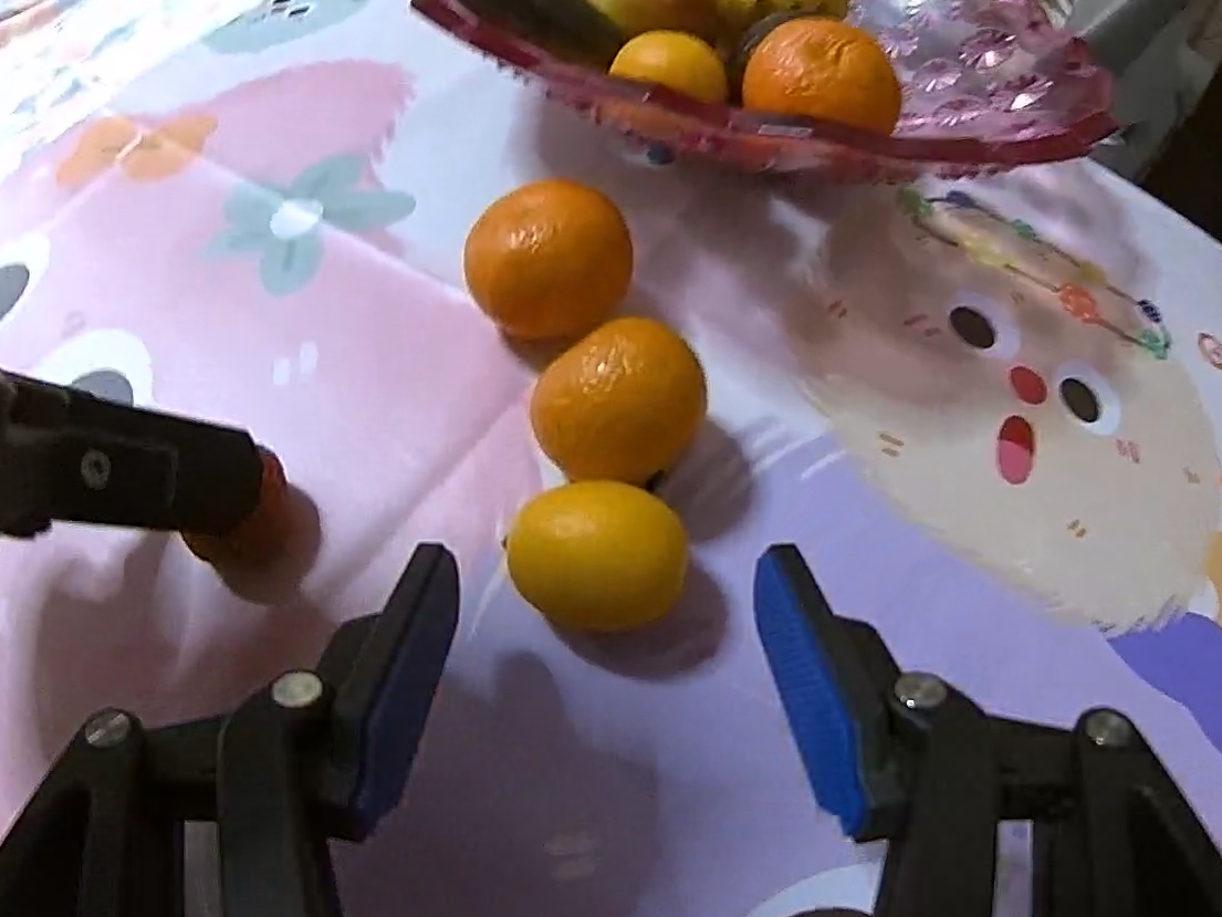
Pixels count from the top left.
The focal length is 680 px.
The lemon lies at roughly 12.5 cm from the camera.
To fit around the lemon, the fingers should spread 3.7 cm.
